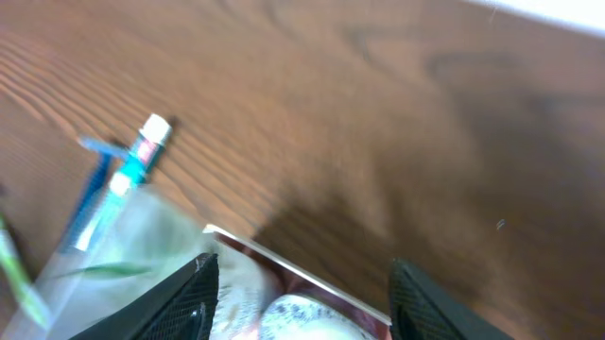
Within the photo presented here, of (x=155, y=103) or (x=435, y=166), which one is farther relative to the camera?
(x=155, y=103)

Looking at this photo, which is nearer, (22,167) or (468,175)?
(468,175)

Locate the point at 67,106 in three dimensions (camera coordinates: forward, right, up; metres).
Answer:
(0.348, -0.266, 0.072)

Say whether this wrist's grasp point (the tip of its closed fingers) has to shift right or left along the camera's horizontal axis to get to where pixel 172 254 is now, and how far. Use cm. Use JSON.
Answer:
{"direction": "left", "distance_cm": 11.7}

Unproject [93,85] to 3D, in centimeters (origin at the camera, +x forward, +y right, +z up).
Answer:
(35.3, -24.0, 9.7)

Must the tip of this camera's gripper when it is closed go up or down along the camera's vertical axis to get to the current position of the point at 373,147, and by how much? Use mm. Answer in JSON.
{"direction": "up", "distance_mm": 55}

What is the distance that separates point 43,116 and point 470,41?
0.477 m

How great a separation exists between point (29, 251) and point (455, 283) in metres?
0.393

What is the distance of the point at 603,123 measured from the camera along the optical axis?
0.901 feet

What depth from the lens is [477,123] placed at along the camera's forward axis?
288 mm

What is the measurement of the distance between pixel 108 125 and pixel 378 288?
0.322 metres

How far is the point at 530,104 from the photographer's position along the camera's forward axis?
0.944 ft

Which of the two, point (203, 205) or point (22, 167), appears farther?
point (22, 167)

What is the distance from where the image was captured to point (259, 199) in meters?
0.288

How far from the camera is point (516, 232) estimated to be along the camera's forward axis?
0.255 meters

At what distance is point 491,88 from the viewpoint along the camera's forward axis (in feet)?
0.975

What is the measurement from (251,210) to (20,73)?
34.5 cm

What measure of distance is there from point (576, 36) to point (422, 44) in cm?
14.8

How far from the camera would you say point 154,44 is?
36.2 cm

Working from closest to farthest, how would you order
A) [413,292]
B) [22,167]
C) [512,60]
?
[413,292] < [512,60] < [22,167]

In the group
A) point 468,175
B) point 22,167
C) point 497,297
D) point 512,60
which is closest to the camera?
point 497,297

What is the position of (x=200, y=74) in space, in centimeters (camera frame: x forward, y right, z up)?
(34.1, -11.0, 10.5)

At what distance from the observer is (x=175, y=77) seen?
0.343 meters

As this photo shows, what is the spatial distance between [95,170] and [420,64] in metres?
0.352

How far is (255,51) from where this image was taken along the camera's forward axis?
13.48 inches

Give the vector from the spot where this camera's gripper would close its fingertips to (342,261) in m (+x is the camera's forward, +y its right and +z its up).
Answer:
(0.169, 0.037, -0.045)

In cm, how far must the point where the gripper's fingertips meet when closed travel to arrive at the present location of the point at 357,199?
19.1
